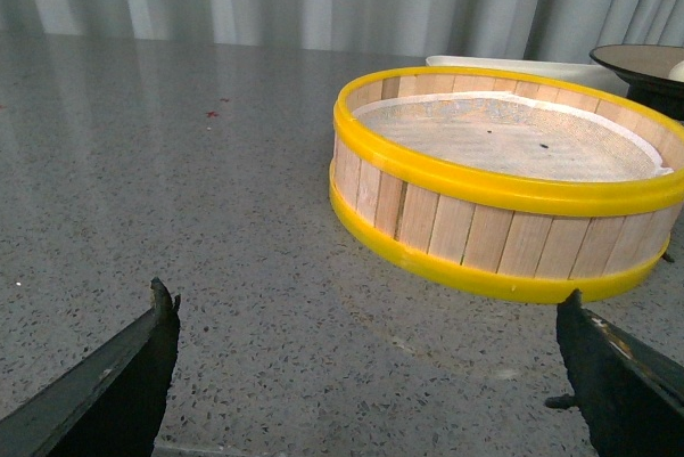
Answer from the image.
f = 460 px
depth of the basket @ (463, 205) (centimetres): 21.2
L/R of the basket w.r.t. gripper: right
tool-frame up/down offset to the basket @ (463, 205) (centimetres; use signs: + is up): -3.0
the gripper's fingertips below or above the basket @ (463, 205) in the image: below
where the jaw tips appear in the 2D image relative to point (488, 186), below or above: below
